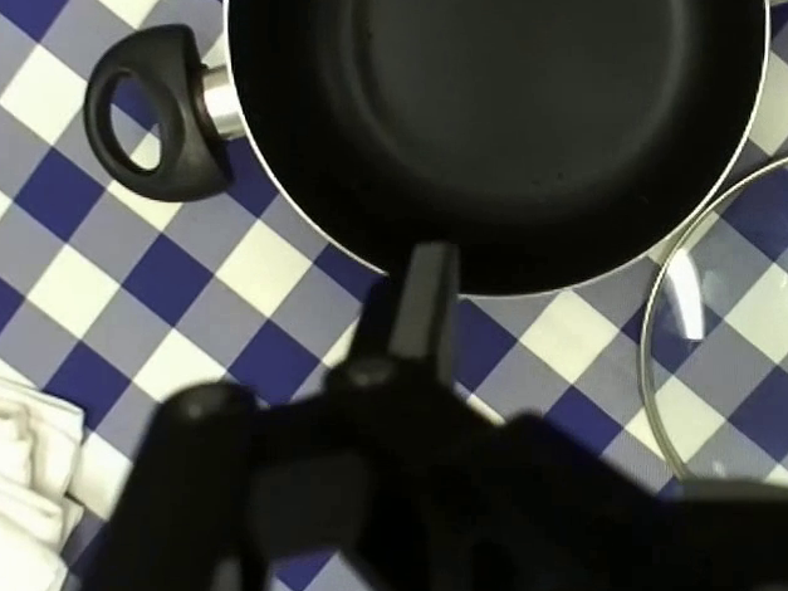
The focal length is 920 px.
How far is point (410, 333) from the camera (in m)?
0.127
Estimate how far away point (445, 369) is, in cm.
12.9
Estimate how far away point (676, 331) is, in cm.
53.2
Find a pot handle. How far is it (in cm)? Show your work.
Location: (155, 58)
Edge pixels: (132, 34), (169, 200)
Apparent size = √((169 − 132)² + (200 − 34)²) = 170 px
Physical size ≈ 8.0 cm
Distance from the camera = focal length × physical size ÷ apparent size = 920 × 8.0 ÷ 170 = 43.3 cm
